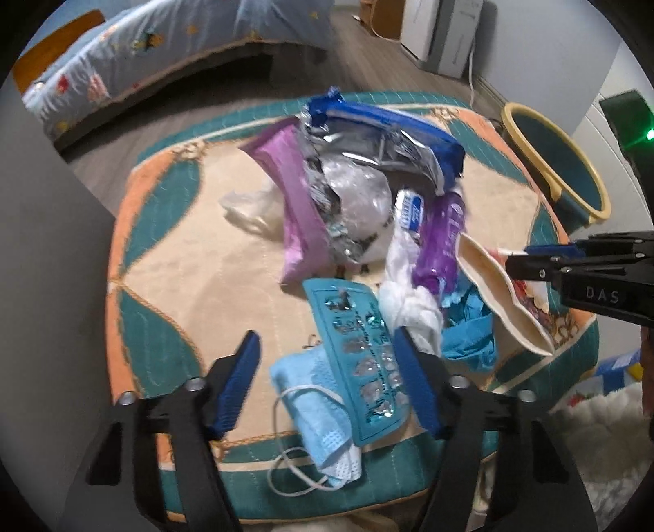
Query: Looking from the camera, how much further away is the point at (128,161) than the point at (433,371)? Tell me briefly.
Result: Close to 50.8 centimeters.
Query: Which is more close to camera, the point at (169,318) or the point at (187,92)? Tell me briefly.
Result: That would be the point at (169,318).
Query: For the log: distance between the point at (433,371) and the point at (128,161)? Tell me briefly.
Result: Approximately 95.8 centimeters.
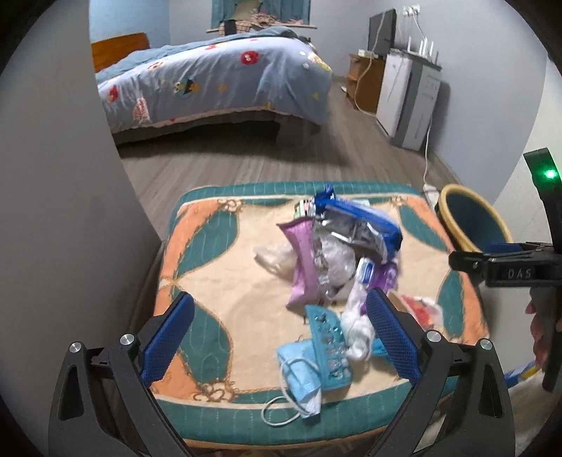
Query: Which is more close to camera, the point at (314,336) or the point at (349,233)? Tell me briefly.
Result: That would be the point at (314,336).
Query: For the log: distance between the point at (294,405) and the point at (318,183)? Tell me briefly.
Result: Approximately 37.0 centimeters.
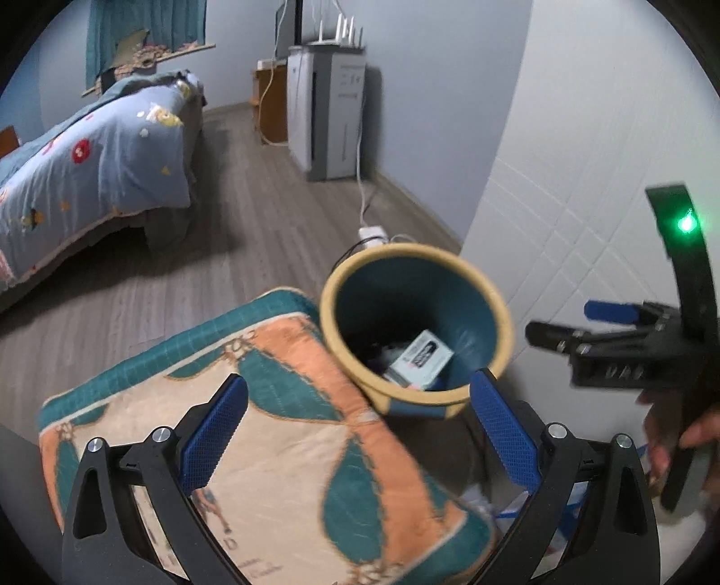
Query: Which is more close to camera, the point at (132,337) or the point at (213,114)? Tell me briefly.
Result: That would be the point at (132,337).
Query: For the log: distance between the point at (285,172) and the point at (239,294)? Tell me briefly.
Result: Approximately 75.5 centimeters.
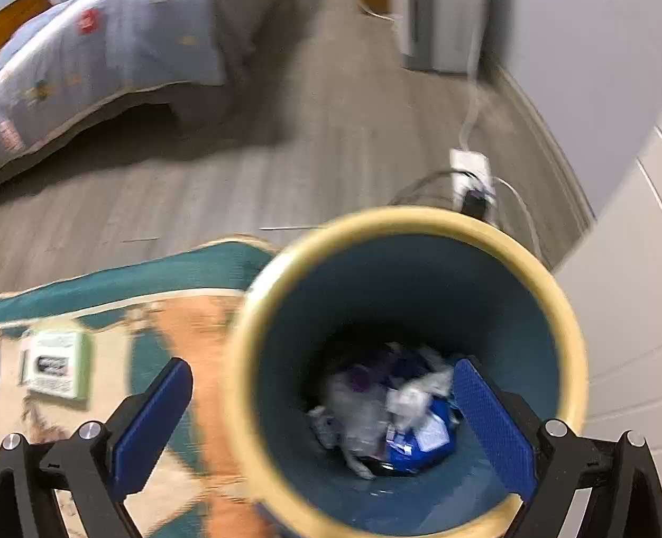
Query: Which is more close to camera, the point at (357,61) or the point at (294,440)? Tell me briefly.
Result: That would be the point at (294,440).
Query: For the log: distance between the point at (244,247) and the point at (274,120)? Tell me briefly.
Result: Approximately 60.1 centimeters.
